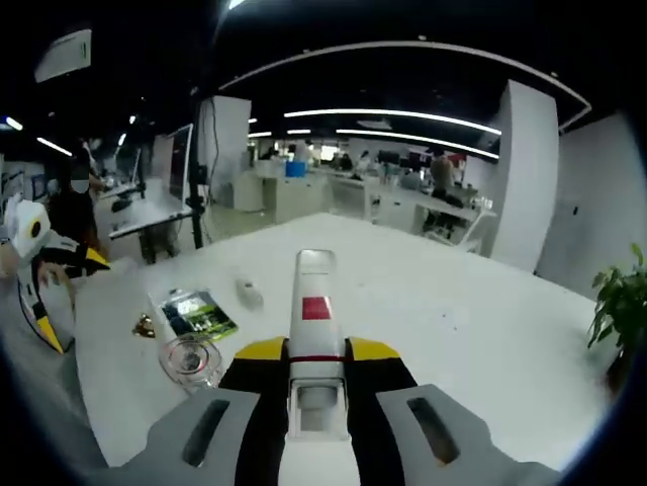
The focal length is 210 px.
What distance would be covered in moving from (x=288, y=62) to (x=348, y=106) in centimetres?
207.7

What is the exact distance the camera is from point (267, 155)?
4920 mm

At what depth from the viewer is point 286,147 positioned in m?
4.931

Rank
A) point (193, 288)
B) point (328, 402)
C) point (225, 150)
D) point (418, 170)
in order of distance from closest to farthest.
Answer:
point (328, 402), point (193, 288), point (225, 150), point (418, 170)

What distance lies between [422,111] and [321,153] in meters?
2.655

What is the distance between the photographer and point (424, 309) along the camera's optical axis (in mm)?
427

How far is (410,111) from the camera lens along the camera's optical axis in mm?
3701

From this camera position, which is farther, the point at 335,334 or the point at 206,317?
the point at 206,317

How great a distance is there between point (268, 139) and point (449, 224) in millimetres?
4527

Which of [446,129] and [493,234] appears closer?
[493,234]

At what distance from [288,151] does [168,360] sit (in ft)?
17.560

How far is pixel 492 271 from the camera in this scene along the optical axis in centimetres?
62.2

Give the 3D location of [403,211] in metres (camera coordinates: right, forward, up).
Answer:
(0.886, 2.113, 0.353)

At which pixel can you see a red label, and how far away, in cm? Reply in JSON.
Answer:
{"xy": [313, 305], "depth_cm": 11.8}

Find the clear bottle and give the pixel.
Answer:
(192,358)

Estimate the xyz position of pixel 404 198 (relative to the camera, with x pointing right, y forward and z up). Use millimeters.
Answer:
(937, 2188, 502)

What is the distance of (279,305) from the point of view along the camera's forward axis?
415 millimetres

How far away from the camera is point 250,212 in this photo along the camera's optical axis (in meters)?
3.713

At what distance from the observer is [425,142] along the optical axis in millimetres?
4266
